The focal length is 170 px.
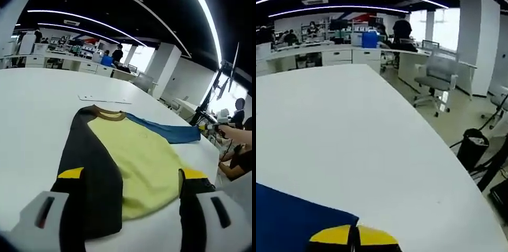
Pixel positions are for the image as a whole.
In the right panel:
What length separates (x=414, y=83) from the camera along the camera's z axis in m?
2.894

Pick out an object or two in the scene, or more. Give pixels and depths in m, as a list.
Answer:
- blue sleeve (259,218): 0.138 m

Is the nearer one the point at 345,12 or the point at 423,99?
the point at 423,99

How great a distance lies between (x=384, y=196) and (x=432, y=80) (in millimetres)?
2311

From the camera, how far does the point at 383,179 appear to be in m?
0.228

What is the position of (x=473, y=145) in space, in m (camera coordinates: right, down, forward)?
(0.800, 0.139, 1.291)

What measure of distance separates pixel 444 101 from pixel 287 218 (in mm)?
2880

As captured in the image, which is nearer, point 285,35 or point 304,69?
point 304,69

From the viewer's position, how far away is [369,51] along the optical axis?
212.1 centimetres

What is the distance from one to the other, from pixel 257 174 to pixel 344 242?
21.6cm

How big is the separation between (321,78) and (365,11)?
6.326m

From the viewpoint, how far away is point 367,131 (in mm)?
327

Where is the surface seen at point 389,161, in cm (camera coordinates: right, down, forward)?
(1.3, 5.5, 26.1)

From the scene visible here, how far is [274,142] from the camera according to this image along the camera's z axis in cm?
27.4

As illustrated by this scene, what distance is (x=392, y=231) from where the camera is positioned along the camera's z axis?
0.161 m

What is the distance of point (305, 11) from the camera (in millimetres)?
4596

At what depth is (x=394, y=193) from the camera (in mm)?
208
